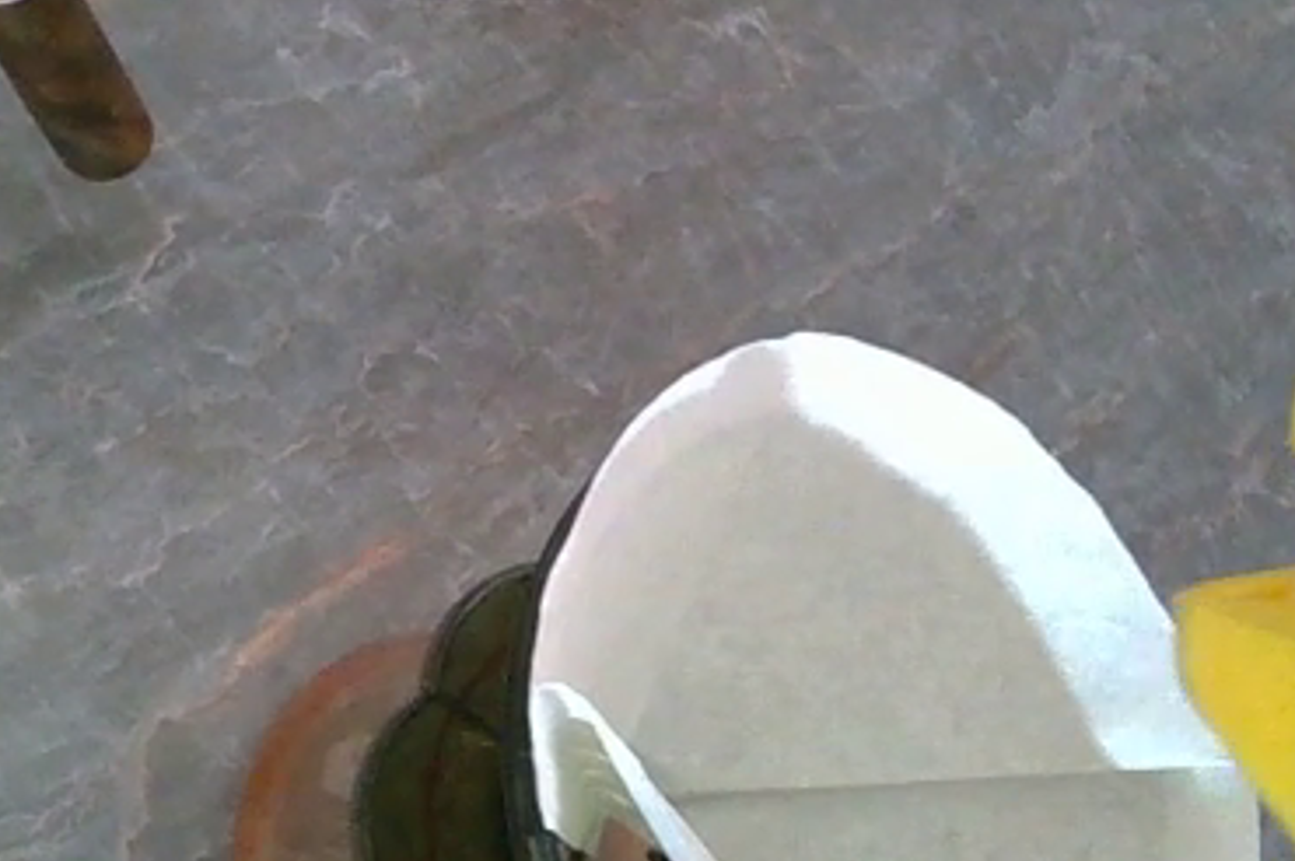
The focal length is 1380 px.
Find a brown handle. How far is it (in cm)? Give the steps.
Pixel: (47, 36)
Opposite edges: (20, 93), (107, 41)
Size in pixels = √((107 − 20)² + (93 − 41)²) = 101 px
Real size ≈ 2.0 cm
Distance from the camera = focal length × real size ÷ size in pixels = 1380 × 2.0 ÷ 101 = 27.3 cm
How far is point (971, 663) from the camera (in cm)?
20.2
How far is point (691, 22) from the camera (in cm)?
44.5
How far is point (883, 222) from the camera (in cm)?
45.1
